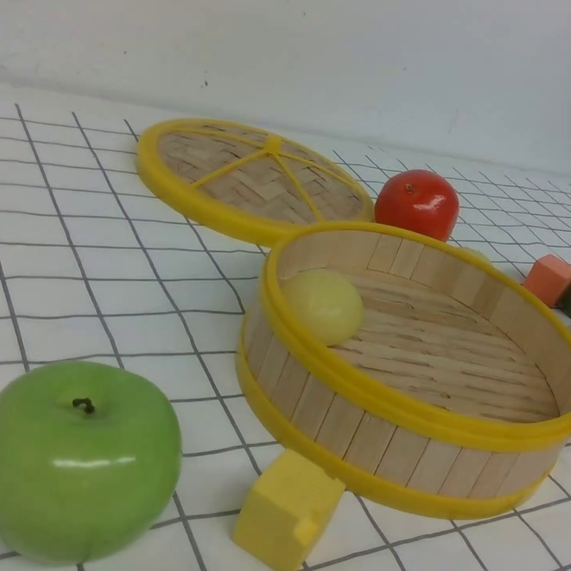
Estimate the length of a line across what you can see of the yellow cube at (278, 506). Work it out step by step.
Physical span ≈ 3.8 cm
Edges: (252, 489), (321, 534)
Span in pixels = √((321 - 252)² + (534 - 489)²) = 82 px
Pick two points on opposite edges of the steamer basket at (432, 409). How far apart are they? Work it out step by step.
Physical span ≈ 20.2 cm
Edges: (262, 271), (552, 465)
Span in pixels = √((552 - 262)² + (465 - 271)²) = 349 px
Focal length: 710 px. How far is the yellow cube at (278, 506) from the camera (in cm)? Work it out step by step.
Depth = focal length × physical span / span in pixels = 710 × 3.8 / 82 = 32.9 cm
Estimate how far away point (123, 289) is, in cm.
45.7
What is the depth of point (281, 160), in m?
0.650
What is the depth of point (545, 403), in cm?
46.3
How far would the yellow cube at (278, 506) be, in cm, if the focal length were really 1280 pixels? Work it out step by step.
Depth = focal length × physical span / span in pixels = 1280 × 3.8 / 82 = 59.3 cm
